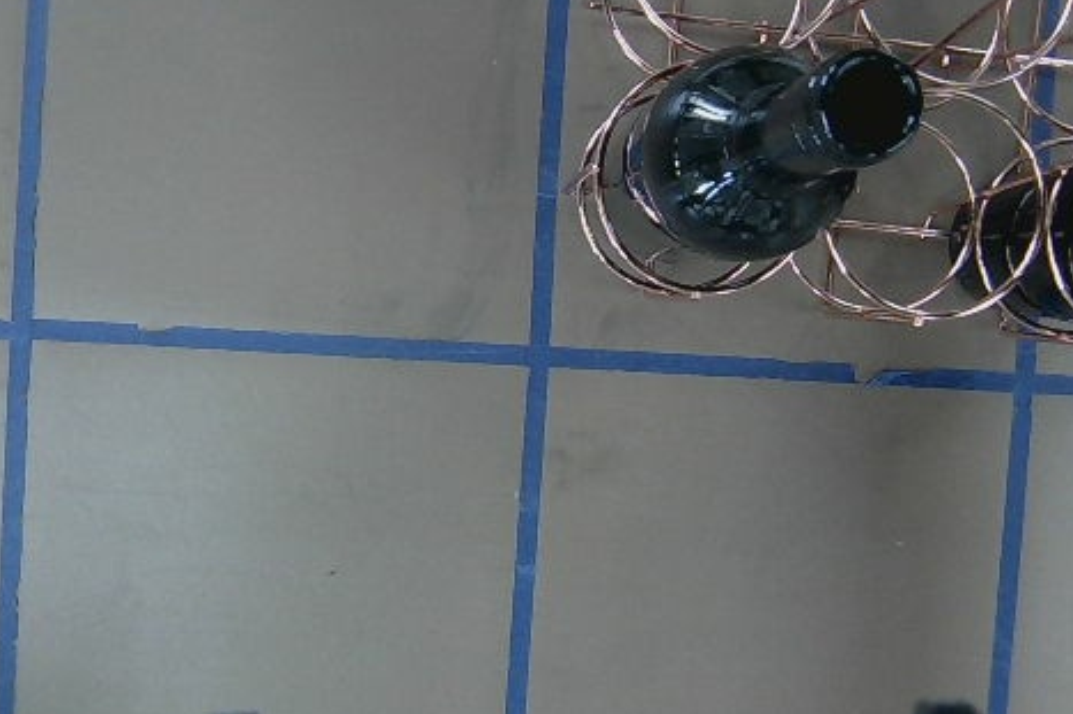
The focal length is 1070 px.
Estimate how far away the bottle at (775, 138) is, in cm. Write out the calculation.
Physical size ≈ 6.6 cm
Opposite edges: (695, 64), (843, 202)
Size in pixels = sqrt((843 - 695)^2 + (202 - 64)^2) = 202 px
Depth = focal length * physical size / size in pixels = 1070 * 6.6 / 202 = 35.0 cm
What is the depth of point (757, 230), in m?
0.349
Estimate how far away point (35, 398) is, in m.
0.504
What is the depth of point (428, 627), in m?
0.515
